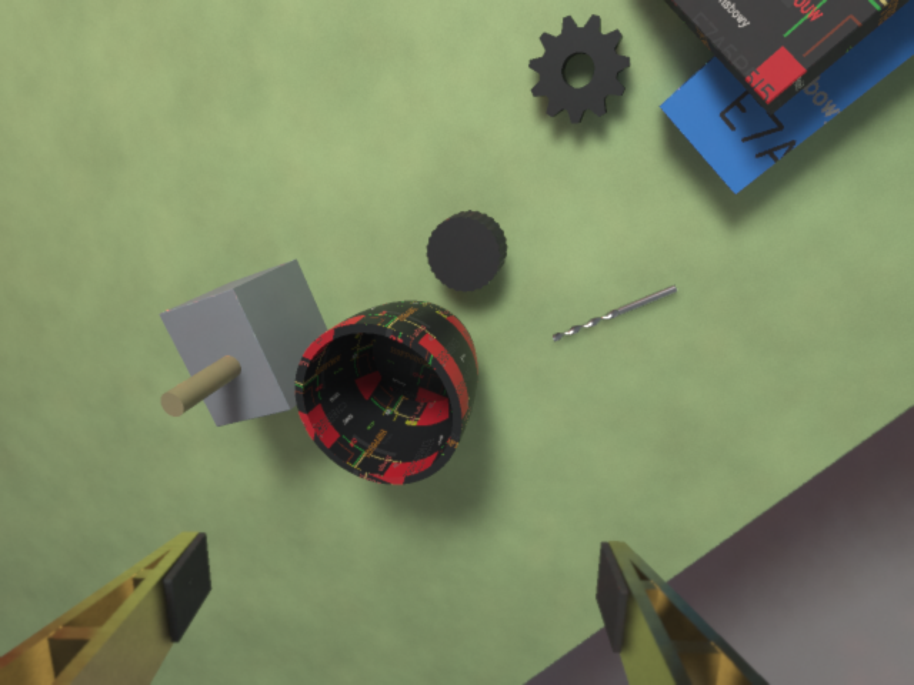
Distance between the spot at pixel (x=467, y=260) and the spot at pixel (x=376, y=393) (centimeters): 10.0 cm
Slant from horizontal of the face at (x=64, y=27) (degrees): 0°
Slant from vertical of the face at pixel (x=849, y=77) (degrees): 90°
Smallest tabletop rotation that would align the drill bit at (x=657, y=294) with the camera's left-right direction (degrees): 30°
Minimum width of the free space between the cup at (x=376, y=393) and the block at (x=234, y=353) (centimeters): 1.0 cm
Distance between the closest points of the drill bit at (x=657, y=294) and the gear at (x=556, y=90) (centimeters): 8.6 cm
